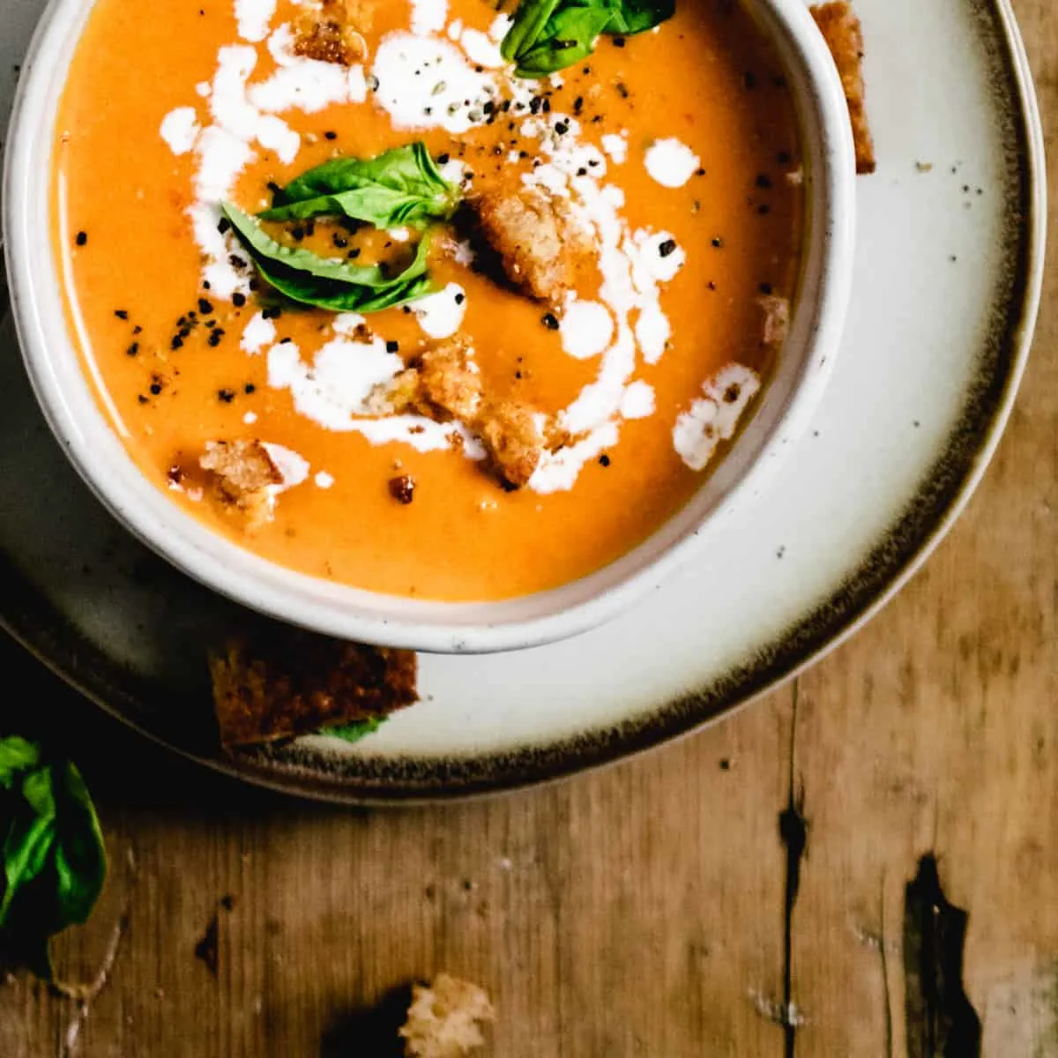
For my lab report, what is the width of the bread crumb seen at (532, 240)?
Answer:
0.013m
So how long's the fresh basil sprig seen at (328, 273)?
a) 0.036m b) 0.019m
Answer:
a)
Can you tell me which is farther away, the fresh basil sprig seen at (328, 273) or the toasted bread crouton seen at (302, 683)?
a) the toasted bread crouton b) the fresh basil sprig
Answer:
a)
